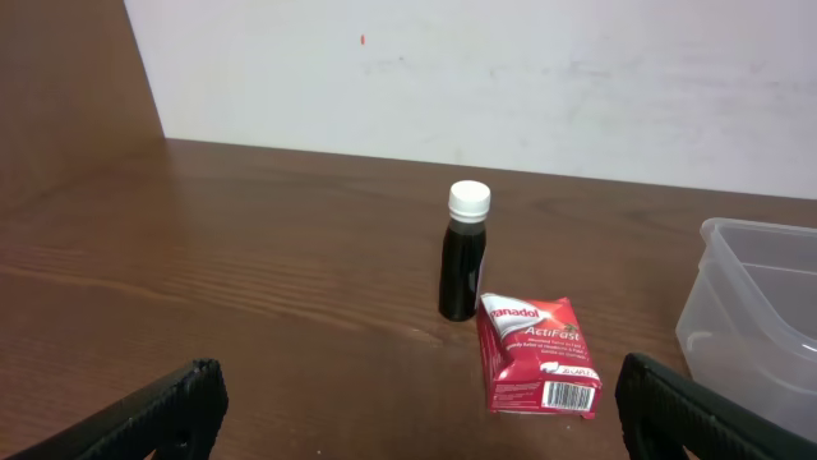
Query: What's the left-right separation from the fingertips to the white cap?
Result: 4.1 centimetres right.
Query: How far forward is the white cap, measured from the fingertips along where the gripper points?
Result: 20.6 centimetres.
